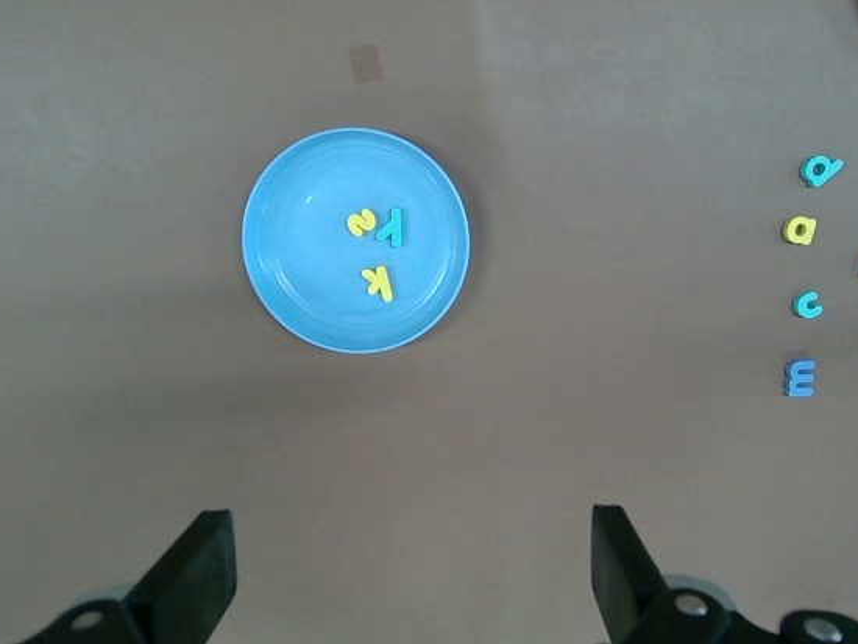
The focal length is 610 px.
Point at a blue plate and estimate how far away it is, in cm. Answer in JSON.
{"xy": [322, 230], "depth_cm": 54.3}
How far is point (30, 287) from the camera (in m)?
0.56
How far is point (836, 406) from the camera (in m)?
0.59
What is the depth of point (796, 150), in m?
0.54
